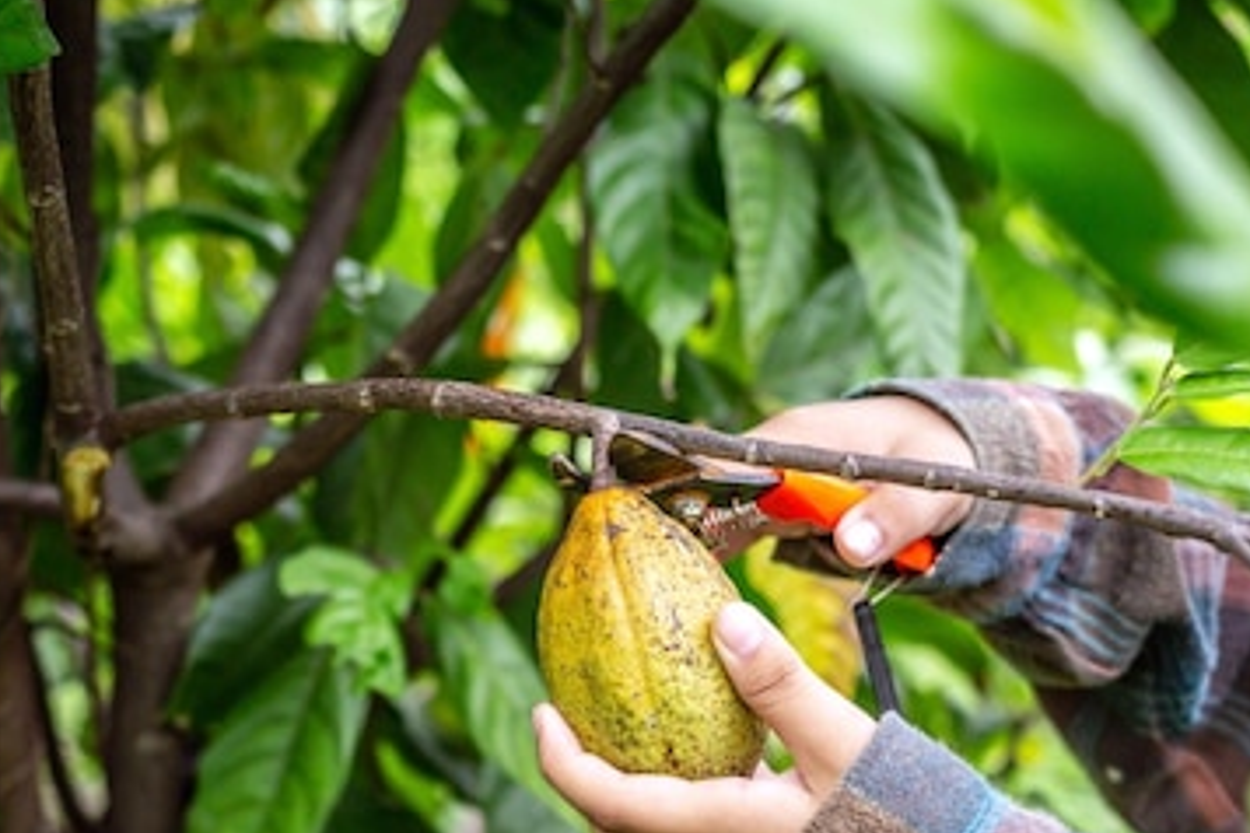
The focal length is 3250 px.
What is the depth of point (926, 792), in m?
1.414
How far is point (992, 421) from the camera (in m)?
1.727
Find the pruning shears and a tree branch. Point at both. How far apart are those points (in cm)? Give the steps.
Pruning shears: at (747, 498), depth ~ 147.5 cm
Tree branch: at (716, 442), depth ~ 134.6 cm
Gap in the image plane ~ 2.4 cm
Depth gap = 147.5 - 134.6 = 12.9 cm
Straight-line distance = sqrt(gap in the image plane**2 + depth gap**2) = sqrt(2.4**2 + 12.9**2) = 13.1 cm
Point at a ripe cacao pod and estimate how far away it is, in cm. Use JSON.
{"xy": [642, 642], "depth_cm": 141.0}
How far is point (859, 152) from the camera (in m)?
2.004
